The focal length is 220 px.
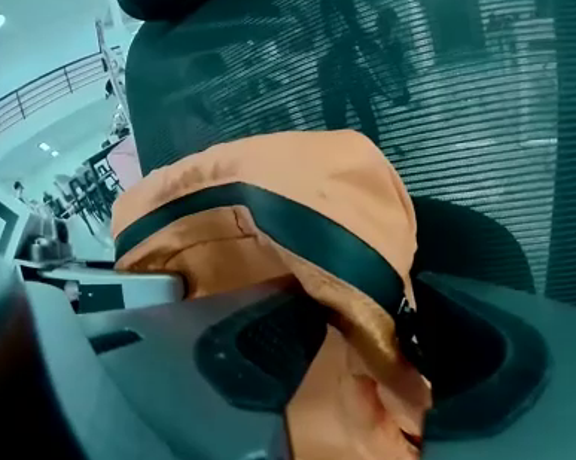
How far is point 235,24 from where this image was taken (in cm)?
18.2

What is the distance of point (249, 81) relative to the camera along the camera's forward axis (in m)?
0.204

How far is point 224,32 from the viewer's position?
0.194 m

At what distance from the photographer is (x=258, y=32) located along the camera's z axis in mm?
173
